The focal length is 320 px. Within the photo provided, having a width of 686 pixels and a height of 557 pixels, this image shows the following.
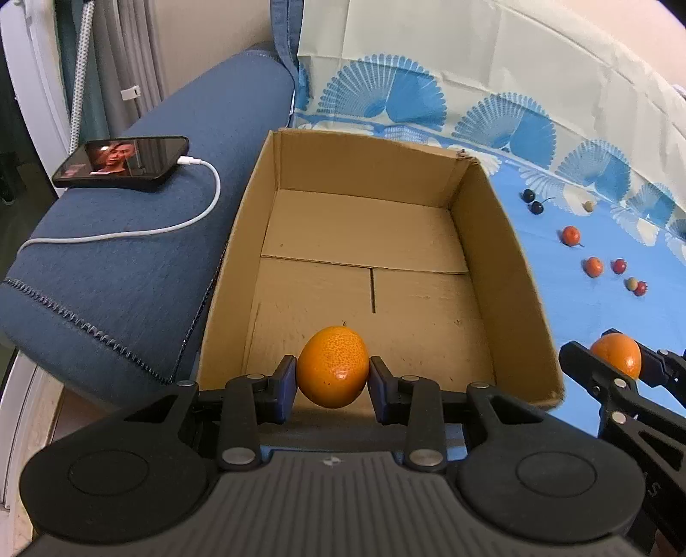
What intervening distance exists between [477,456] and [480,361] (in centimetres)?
30.2

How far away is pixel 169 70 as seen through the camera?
0.728m

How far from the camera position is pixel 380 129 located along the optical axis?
2.068 ft

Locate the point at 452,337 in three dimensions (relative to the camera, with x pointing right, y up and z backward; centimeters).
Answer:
(13.4, -5.8, -34.2)

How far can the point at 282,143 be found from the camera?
15.36 inches

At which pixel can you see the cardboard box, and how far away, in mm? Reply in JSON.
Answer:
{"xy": [506, 265], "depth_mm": 315}

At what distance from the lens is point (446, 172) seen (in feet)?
1.349

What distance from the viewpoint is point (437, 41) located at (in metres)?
0.481

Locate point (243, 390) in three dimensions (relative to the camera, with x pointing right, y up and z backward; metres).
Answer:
(-0.028, -0.032, -0.092)

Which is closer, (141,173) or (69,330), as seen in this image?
(69,330)

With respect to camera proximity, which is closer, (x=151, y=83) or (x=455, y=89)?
(x=455, y=89)

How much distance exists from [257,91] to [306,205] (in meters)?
0.224

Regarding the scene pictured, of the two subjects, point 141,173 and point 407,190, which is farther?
point 407,190

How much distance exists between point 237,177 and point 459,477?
0.370m

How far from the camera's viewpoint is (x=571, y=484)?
0.041 metres

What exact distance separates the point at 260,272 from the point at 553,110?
724 millimetres

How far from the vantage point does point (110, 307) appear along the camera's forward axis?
201mm

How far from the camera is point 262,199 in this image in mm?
359
